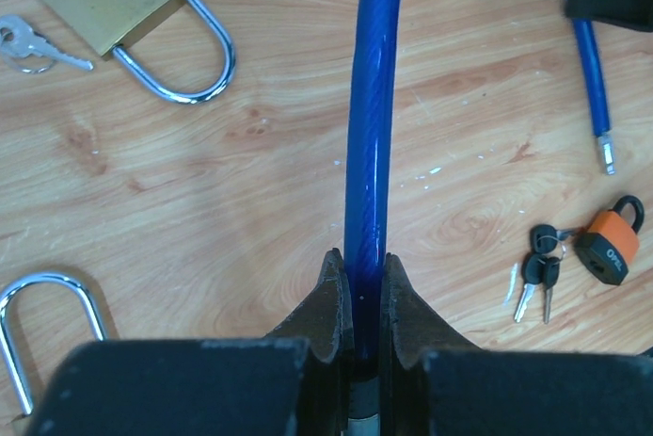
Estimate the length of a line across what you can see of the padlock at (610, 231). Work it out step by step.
Actual span ≈ 4.2 cm
Edges: (596, 219), (635, 254)
Span in the image = √((635 - 596)² + (254 - 219)²) = 52 px
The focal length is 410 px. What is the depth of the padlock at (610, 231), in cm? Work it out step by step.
Depth = focal length · actual span / span in the image = 410 · 4.2 / 52 = 33.1 cm
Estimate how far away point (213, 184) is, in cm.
23.9
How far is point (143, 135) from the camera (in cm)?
22.6
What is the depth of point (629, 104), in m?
0.340
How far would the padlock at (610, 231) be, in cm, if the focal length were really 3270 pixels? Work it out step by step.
Depth = focal length · actual span / span in the image = 3270 · 4.2 / 52 = 264.1 cm
